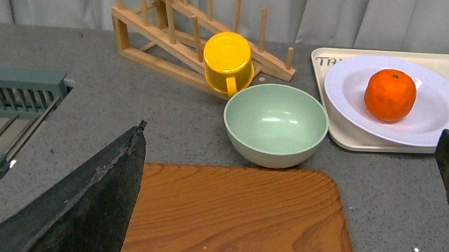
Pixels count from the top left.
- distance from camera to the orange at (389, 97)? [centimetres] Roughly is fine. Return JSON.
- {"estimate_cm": 51}
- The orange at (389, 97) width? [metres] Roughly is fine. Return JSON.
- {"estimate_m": 0.07}
